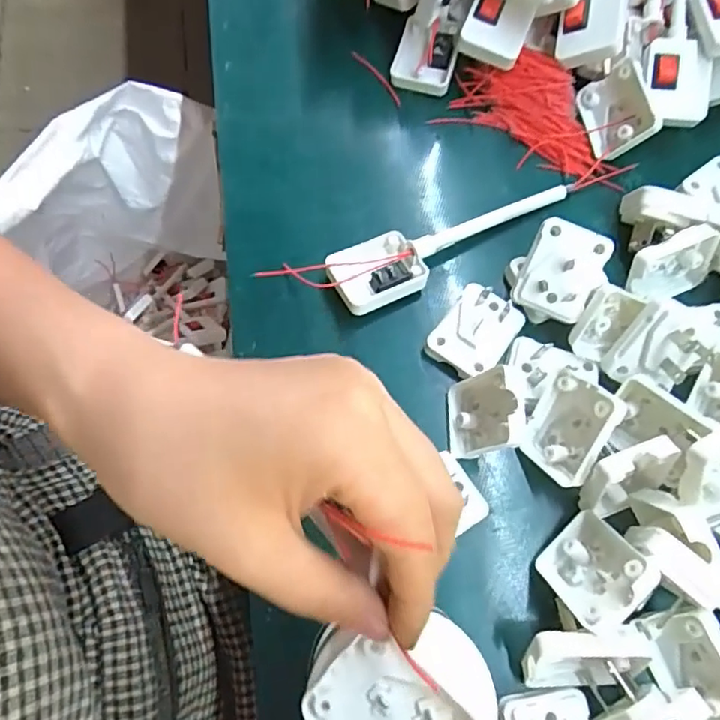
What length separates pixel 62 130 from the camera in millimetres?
482

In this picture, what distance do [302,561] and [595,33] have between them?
1.144ft

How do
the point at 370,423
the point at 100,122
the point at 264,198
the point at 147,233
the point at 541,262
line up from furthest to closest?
the point at 147,233, the point at 100,122, the point at 264,198, the point at 541,262, the point at 370,423

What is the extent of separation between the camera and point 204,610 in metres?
0.34

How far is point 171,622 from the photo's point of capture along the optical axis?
1.020ft

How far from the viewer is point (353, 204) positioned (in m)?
0.36

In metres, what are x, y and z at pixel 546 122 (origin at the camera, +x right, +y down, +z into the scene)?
(0.116, -0.147, 0.359)

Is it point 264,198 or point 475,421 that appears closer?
point 475,421

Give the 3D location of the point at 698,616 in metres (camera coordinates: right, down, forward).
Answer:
(0.143, 0.108, 0.245)

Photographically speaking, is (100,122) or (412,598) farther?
(100,122)

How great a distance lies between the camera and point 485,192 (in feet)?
1.16

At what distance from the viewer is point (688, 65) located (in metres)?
0.35

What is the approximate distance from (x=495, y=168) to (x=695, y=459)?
20.4 centimetres

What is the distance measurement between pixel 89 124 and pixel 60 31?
43.96 inches

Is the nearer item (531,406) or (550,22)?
(531,406)

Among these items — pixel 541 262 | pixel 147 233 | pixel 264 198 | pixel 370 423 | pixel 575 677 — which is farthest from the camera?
pixel 147 233

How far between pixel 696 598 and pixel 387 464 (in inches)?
6.77

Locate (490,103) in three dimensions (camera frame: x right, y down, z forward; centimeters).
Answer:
(8.3, -16.2, 36.6)

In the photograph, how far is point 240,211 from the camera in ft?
1.18

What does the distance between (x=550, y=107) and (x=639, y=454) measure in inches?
8.72

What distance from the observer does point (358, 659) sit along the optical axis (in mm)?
200

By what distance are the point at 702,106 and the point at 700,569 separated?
0.893 feet

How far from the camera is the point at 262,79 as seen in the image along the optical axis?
0.39m
